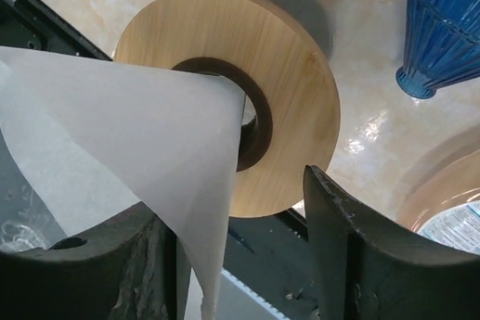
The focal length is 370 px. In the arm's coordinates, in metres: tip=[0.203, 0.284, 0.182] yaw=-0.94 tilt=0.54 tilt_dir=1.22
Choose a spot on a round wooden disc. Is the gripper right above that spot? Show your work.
Round wooden disc: pixel (231, 26)
Spot straight below the gripper: (271, 142)
Error right in the image ≈ -0.019 m
Error up in the image ≈ 0.054 m
Image right, in the arm's axes = (cos(yaw), sin(yaw)) = (cos(-0.94), sin(-0.94)) = (0.590, -0.808)
Image up, in the arm's axes = (-sin(yaw), cos(yaw)) = (0.808, 0.590)
Move = error right * image right + error up * image up = -0.019 * (0.590, -0.808) + 0.054 * (0.808, 0.590) = (0.032, 0.047) m
Goal = tip + move = (0.203, 0.284) + (0.032, 0.047) = (0.235, 0.331) m
Length of the move = sqrt(0.032^2 + 0.047^2) = 0.057 m
Lined up (within 0.02 m)? 0.057 >= 0.02, so no
